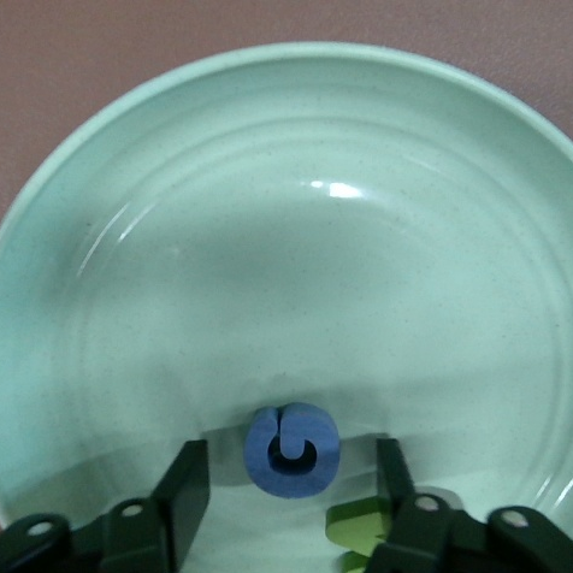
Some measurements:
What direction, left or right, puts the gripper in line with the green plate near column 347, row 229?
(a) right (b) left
a

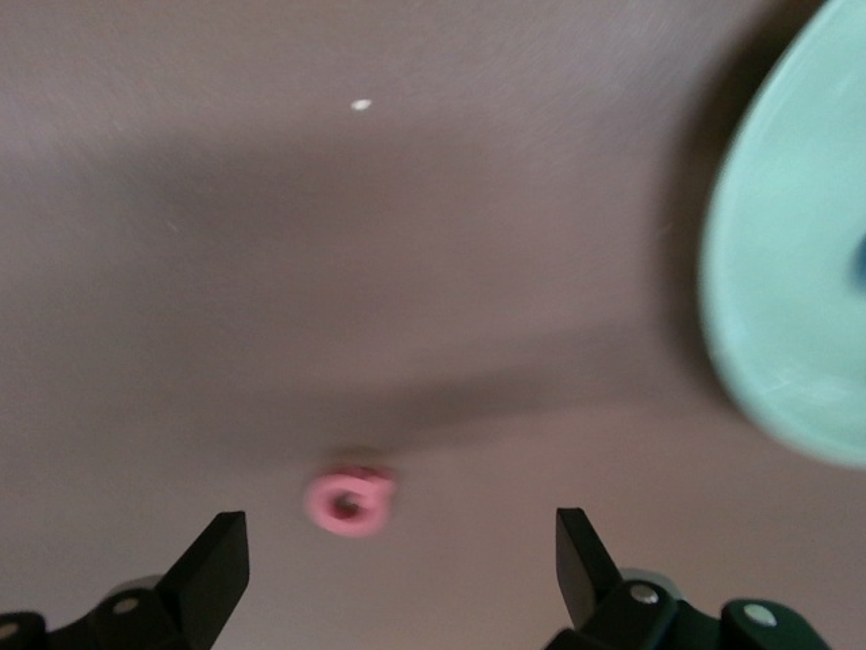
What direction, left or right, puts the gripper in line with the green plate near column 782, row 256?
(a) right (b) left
a

